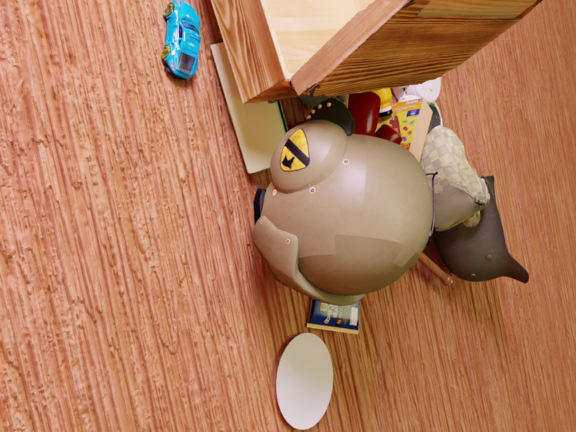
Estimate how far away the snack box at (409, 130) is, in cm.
129.3
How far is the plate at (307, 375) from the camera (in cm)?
103.2
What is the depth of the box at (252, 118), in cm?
100.4
